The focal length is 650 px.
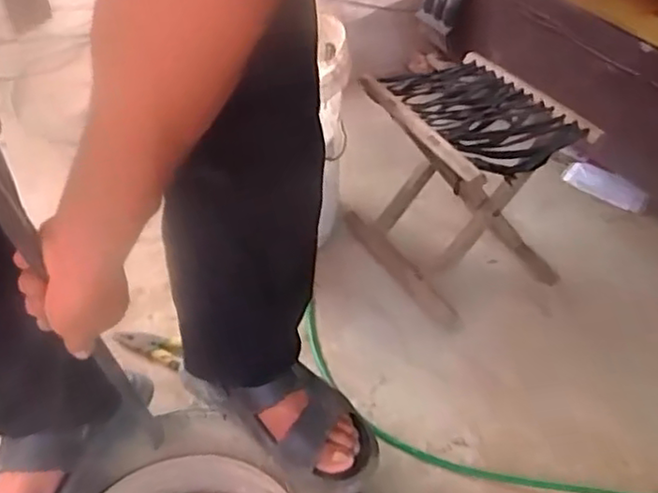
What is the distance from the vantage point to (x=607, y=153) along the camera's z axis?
1238mm

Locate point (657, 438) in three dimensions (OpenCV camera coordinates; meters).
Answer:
(0.468, 0.272, 0.929)

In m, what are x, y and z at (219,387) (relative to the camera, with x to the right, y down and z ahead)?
(-0.132, 0.171, 0.797)

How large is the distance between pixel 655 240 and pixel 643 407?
1.289ft

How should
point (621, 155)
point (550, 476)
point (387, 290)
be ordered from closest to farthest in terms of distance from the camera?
point (550, 476), point (387, 290), point (621, 155)

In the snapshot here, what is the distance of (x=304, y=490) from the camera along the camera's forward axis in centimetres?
73.5

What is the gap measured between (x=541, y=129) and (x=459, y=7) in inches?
22.85

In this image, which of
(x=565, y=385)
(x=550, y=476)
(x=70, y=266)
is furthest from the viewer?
(x=565, y=385)

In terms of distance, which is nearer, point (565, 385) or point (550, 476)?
point (550, 476)

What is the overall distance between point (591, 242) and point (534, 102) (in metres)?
0.39

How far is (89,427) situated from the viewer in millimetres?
706

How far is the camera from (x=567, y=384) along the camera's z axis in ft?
3.27

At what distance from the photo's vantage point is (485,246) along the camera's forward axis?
117.9cm

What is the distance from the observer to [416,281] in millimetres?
1097

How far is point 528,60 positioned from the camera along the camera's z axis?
137.0 centimetres

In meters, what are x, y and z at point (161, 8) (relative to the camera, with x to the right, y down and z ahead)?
(-0.089, -0.126, 0.345)

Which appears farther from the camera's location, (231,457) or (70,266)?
(231,457)

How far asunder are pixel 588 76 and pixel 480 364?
0.64m

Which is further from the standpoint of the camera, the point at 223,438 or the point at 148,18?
the point at 223,438

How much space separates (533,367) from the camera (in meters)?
1.00

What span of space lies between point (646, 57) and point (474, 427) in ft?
2.35

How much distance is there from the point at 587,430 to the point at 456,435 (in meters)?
0.19

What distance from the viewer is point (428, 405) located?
932 millimetres
